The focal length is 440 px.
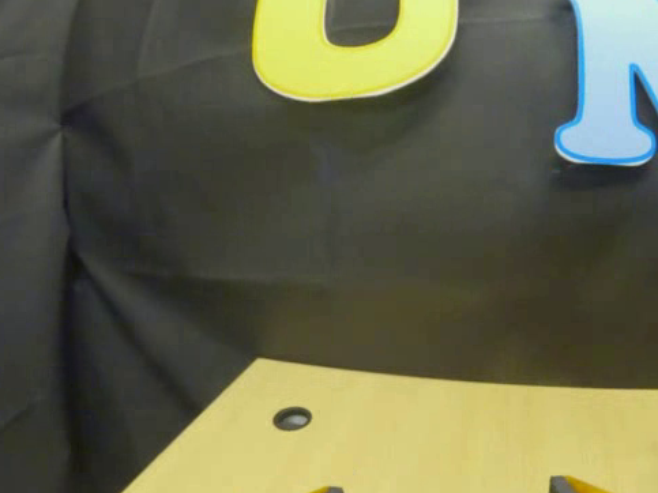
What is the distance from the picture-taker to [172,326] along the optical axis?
77.4 centimetres

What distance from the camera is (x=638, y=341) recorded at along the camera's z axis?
46.5 centimetres

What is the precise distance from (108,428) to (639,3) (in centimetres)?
132.5

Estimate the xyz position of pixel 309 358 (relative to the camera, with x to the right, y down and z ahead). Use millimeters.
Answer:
(-35, 201, 679)

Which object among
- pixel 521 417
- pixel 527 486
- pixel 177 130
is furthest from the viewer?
pixel 177 130

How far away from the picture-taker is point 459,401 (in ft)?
1.854

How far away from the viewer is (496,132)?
488mm

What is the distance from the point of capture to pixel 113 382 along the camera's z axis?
0.869 metres

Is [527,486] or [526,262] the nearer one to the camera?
[527,486]

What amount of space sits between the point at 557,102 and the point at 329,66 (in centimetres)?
29.3

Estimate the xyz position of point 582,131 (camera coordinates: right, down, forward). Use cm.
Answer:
(28.8, -16.7, 43.9)

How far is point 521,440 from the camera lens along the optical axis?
0.459 meters

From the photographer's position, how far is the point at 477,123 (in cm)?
49.6

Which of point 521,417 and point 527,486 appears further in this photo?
point 521,417

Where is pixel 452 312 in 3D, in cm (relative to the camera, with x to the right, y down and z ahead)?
(16.6, 10.1, 56.4)

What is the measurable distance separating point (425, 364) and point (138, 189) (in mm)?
593

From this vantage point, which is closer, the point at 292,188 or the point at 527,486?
the point at 527,486

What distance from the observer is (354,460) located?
18.64 inches

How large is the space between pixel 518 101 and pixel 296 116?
293 millimetres

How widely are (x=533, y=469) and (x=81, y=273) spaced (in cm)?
90.1

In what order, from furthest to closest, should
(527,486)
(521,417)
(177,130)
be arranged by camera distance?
1. (177,130)
2. (521,417)
3. (527,486)

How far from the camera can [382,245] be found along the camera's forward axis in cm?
58.2

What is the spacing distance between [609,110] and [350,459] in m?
0.581
